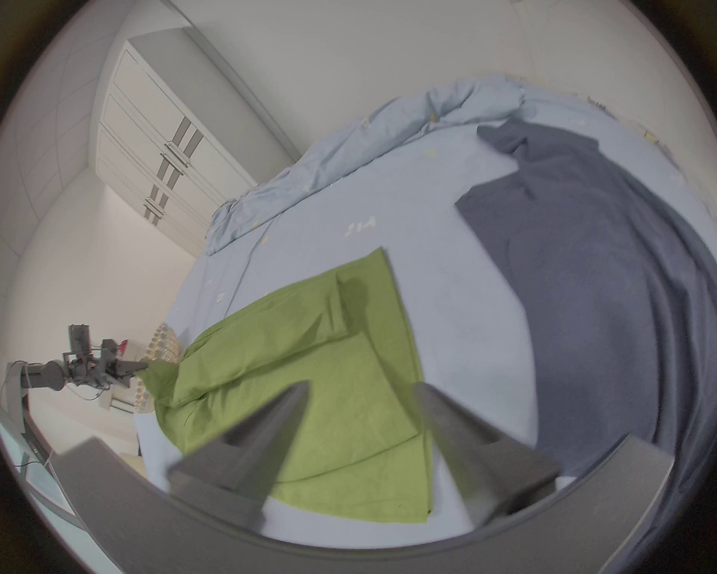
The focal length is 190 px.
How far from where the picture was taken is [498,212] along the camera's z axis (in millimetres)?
174

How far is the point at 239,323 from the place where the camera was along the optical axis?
22.8cm

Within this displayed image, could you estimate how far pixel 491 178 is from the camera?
0.212 metres

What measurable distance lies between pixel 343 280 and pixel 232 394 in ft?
0.704

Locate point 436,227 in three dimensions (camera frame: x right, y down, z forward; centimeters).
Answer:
(9.4, -7.1, 21.5)

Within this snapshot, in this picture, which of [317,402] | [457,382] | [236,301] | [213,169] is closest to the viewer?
[457,382]

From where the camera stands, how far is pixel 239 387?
0.691ft

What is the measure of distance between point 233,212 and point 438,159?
895 millimetres

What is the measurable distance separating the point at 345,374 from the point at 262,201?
64.9 centimetres

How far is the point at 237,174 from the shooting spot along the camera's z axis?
38.41 inches

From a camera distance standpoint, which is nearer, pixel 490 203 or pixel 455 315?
pixel 455 315

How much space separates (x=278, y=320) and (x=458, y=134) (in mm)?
493

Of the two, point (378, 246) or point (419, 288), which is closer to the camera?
point (419, 288)

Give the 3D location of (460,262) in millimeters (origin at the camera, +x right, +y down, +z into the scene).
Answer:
(102, -24, 177)

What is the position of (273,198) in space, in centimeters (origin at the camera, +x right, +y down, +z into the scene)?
(-26.9, -28.3, 55.7)

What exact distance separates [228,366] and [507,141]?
0.513m

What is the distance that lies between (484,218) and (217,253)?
919 millimetres

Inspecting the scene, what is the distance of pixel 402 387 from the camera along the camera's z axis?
5.44 inches

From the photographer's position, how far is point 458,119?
0.343m

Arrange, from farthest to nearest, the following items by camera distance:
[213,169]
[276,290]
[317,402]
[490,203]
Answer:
[213,169]
[276,290]
[490,203]
[317,402]

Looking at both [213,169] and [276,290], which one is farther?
[213,169]

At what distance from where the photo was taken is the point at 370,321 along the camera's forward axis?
187 mm

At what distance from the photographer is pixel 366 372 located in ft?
0.500
